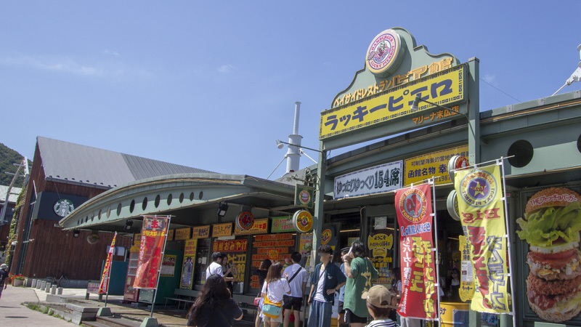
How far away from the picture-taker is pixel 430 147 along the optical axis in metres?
9.09

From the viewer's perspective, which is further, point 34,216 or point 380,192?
point 34,216

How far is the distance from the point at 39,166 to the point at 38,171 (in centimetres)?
48

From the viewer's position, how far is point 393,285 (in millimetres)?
9281

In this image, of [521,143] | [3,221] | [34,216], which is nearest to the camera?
[521,143]

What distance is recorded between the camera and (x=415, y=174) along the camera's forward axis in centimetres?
924

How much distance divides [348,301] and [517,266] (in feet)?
11.4

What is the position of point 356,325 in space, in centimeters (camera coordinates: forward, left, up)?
(676, -98, -242)

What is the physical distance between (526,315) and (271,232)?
26.0 feet

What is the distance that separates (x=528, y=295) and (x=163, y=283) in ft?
41.6

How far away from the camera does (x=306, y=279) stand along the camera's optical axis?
8672 mm

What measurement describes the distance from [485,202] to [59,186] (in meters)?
30.4

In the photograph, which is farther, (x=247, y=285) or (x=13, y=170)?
(x=13, y=170)

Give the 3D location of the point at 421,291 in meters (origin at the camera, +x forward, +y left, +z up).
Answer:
(6.96, -2.01, -1.96)

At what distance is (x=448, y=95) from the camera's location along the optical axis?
845 cm

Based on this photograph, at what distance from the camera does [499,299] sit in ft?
20.2

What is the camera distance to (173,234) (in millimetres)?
18828

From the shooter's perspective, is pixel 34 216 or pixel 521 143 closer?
pixel 521 143

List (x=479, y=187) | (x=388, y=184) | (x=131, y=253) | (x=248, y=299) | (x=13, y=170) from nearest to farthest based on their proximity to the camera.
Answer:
1. (x=479, y=187)
2. (x=388, y=184)
3. (x=248, y=299)
4. (x=131, y=253)
5. (x=13, y=170)

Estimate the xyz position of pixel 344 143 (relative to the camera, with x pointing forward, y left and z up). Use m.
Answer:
(10.69, -1.28, 0.47)

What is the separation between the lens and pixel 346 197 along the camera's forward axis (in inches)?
425

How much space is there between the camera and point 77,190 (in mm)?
31188

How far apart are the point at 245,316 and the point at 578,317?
9276 millimetres
